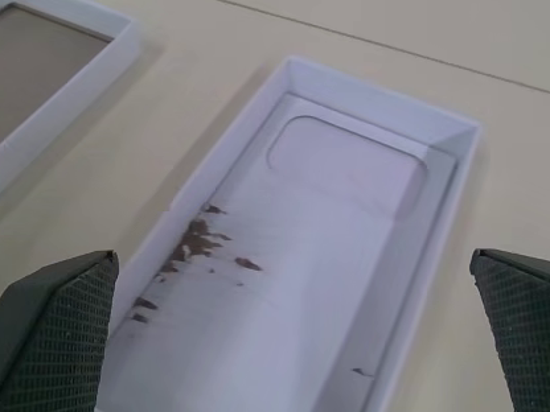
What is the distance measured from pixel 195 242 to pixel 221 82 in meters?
0.091

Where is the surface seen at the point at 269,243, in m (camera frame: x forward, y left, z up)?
(0.210, 0.003, -0.015)

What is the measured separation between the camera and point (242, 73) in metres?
0.264

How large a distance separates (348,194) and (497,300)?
0.446 feet

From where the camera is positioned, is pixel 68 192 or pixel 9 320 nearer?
pixel 9 320

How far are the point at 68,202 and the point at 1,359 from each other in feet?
0.517

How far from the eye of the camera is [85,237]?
198 mm

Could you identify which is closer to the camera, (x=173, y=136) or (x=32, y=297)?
(x=32, y=297)

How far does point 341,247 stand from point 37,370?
0.517ft

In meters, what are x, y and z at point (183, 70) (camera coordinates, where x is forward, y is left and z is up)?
(0.263, 0.046, 0.068)

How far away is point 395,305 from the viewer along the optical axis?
0.640 feet

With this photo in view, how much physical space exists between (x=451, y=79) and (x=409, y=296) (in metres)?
0.138

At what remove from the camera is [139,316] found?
0.185m

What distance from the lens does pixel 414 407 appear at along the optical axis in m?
0.167

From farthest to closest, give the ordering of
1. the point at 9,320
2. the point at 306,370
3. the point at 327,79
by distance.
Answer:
1. the point at 327,79
2. the point at 306,370
3. the point at 9,320

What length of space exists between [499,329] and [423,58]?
8.79 inches

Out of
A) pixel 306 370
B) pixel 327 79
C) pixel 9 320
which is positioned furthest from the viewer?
pixel 327 79

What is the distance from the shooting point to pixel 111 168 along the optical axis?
0.721 ft

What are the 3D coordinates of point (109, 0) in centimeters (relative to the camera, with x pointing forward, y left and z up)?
(29.7, 9.5, 11.7)

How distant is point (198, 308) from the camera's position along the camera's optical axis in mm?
189

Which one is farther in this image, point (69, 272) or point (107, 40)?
point (107, 40)

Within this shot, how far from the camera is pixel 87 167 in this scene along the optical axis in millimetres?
220

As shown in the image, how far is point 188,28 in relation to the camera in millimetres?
286
